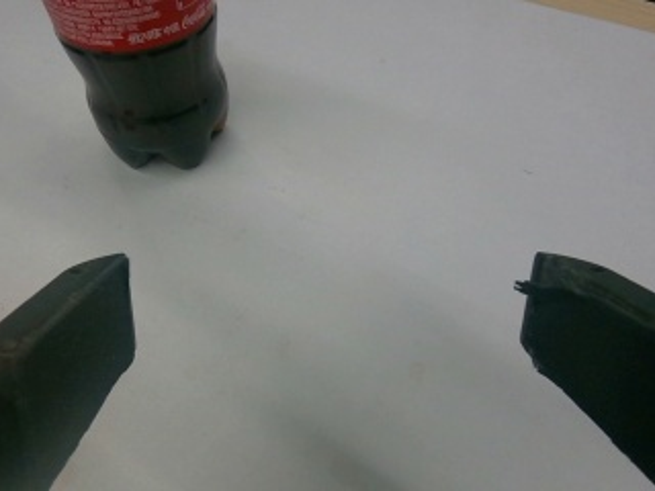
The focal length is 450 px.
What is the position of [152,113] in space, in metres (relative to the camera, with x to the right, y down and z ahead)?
(-0.072, -0.054, 0.176)

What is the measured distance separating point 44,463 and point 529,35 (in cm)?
32.9

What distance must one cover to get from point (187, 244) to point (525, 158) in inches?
6.54

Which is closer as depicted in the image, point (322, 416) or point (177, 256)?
point (322, 416)

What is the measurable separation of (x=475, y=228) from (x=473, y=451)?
9.2cm

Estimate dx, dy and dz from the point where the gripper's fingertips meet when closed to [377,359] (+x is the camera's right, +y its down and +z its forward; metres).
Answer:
(0.019, 0.034, 0.049)

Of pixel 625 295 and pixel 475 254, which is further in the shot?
pixel 475 254

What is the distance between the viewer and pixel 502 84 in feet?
0.85

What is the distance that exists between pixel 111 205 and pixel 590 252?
0.21 metres

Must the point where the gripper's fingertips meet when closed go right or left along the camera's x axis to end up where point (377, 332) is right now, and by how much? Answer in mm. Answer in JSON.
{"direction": "right", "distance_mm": 20}

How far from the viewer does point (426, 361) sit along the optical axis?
0.16 meters

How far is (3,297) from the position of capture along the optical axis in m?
0.16

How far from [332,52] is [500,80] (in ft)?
0.32

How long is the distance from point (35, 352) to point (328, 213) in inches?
5.84

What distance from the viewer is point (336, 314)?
171 mm

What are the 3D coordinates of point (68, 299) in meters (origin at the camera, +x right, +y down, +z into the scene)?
(-0.042, 0.009, 0.069)

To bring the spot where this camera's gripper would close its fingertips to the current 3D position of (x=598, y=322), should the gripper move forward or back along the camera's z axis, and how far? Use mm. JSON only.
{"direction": "back", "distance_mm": 34}

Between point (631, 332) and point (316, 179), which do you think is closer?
point (631, 332)

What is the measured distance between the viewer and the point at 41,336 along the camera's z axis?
0.199ft

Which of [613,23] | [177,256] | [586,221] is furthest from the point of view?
[613,23]

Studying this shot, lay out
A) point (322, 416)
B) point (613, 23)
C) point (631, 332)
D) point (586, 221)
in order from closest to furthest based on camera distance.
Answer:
1. point (631, 332)
2. point (322, 416)
3. point (586, 221)
4. point (613, 23)

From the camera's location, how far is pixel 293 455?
0.14m

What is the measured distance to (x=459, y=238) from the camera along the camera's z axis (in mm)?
195

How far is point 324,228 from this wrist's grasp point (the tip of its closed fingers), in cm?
8.2

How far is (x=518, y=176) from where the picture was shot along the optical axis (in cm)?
21.8

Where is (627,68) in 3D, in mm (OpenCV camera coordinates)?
(174, -103, 275)

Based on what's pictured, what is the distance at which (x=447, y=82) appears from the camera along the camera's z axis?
0.26m
